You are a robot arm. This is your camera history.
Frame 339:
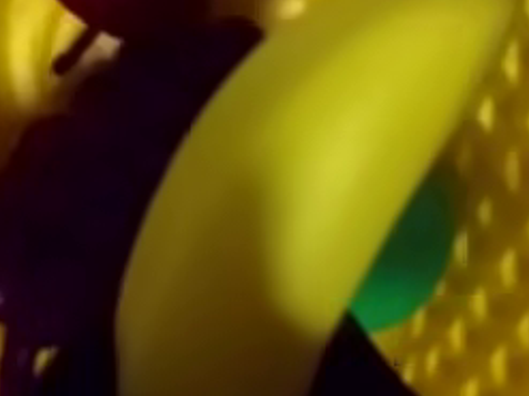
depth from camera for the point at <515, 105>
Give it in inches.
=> 8.6
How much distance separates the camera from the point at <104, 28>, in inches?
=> 8.6
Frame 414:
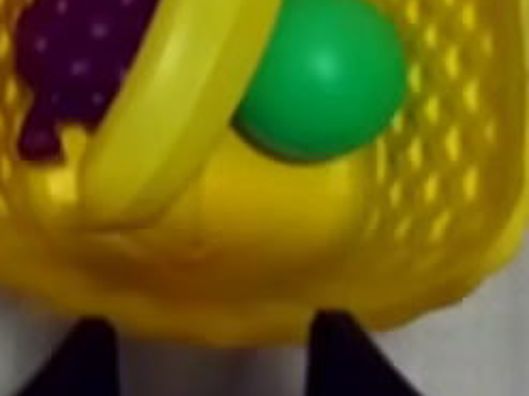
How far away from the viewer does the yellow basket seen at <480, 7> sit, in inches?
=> 10.7
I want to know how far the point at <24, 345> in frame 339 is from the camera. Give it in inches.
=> 8.7
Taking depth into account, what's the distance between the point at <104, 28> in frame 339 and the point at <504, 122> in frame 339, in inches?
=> 4.4
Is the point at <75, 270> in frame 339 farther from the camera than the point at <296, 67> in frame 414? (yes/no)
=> no
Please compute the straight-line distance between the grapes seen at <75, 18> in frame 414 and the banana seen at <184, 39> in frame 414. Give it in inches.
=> 1.8
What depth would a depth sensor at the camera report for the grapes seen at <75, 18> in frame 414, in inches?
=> 10.7
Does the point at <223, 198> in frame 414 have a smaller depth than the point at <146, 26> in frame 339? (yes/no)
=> no
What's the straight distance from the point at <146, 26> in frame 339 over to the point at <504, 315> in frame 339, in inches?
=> 5.1
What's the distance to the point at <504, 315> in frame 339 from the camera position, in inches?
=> 9.2
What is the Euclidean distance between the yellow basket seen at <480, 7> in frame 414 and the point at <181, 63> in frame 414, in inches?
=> 4.1
